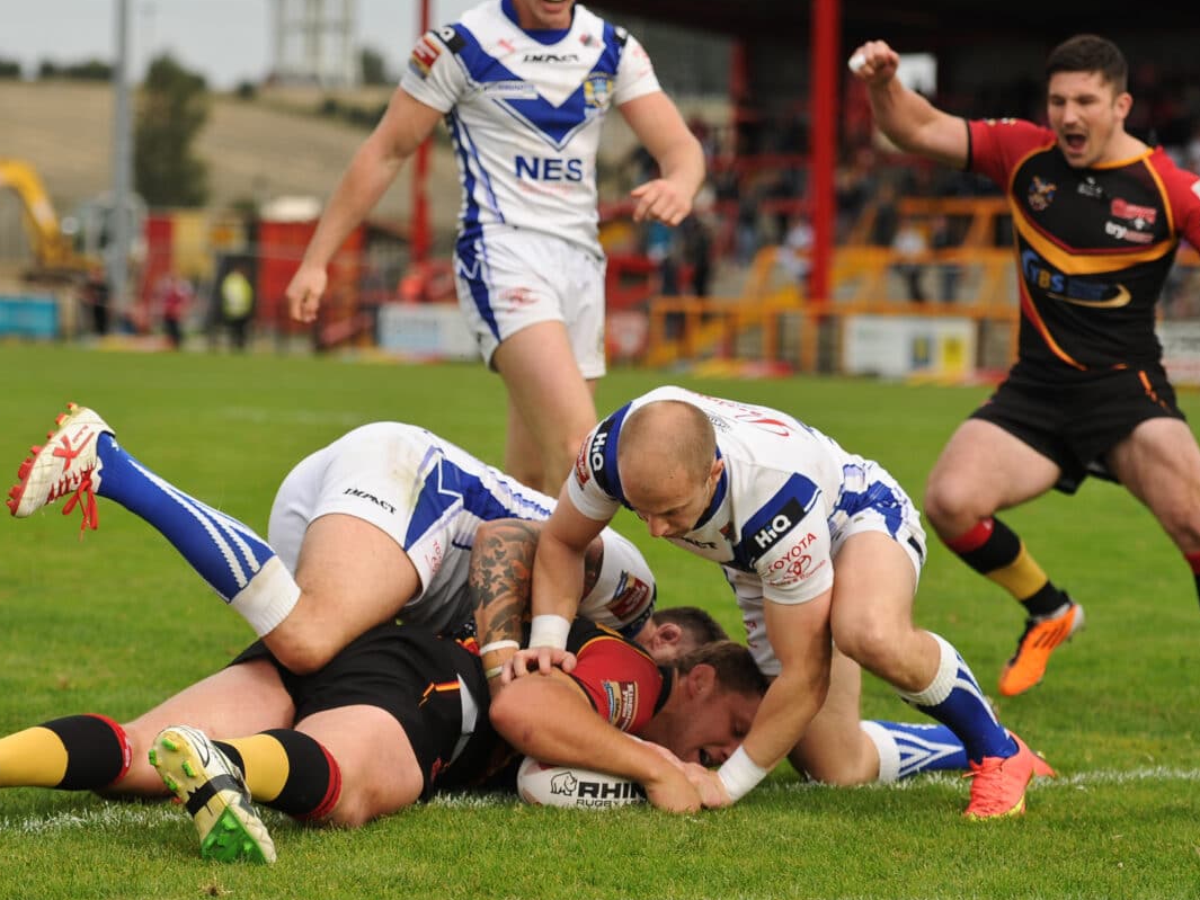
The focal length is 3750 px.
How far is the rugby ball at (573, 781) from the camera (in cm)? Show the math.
Edges: (517, 777), (645, 801)
True size ≈ 33.7 cm
Size in the image = √((645 − 517)² + (801 − 777)²) = 130 px
Distance = focal length × true size ÷ size in the image = 3750 × 33.7 ÷ 130 = 972.1 cm
